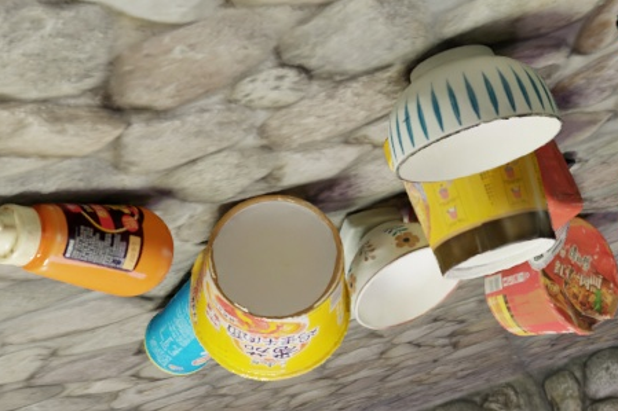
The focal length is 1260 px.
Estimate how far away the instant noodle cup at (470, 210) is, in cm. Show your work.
Opposite edges: (423, 234), (549, 205)
Real size ≈ 10.0 cm
Apparent size = √((549 - 423)² + (234 - 205)²) = 129 px
Depth = focal length × real size / apparent size = 1260 × 10.0 / 129 = 97.7 cm
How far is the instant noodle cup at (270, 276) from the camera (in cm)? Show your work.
Opposite edges: (270, 194), (270, 381)
Real size ≈ 15.3 cm
Apparent size = 381 - 194 = 187 px
Depth = focal length × real size / apparent size = 1260 × 15.3 / 187 = 103.1 cm
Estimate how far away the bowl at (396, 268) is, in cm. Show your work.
Opposite edges: (351, 317), (436, 258)
Real size ≈ 9.3 cm
Apparent size = √((436 - 351)² + (317 - 258)²) = 103 px
Depth = focal length × real size / apparent size = 1260 × 9.3 / 103 = 113.8 cm
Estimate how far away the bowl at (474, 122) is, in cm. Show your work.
Opposite edges: (389, 120), (561, 121)
Real size ≈ 11.5 cm
Apparent size = √((561 - 389)² + (121 - 120)²) = 172 px
Depth = focal length × real size / apparent size = 1260 × 11.5 / 172 = 84.2 cm
